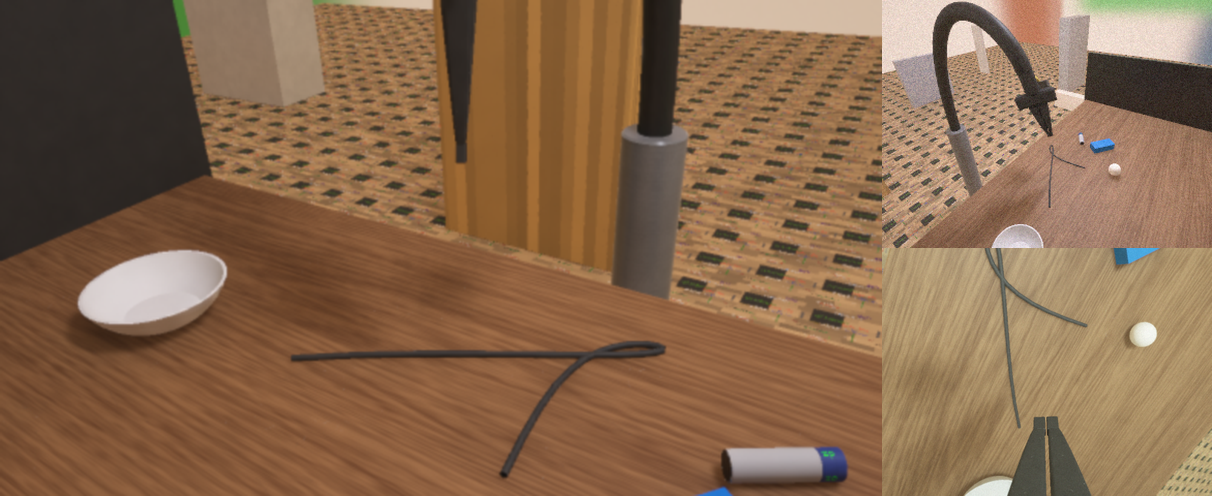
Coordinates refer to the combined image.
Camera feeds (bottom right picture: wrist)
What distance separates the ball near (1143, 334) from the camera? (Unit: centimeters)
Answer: About 33.1 cm
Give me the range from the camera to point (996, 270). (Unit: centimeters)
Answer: About 24.8 cm
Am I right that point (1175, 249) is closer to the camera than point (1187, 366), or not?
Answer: Yes
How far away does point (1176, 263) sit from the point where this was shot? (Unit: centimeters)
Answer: About 33.9 cm
